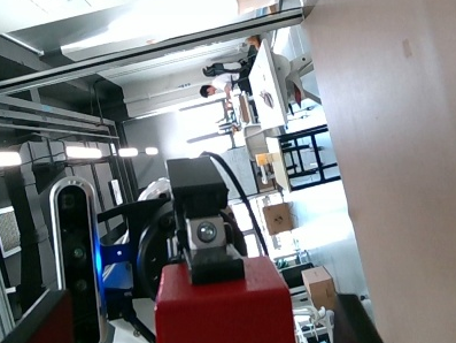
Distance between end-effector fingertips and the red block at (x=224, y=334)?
I'd put it at 2.1 cm.
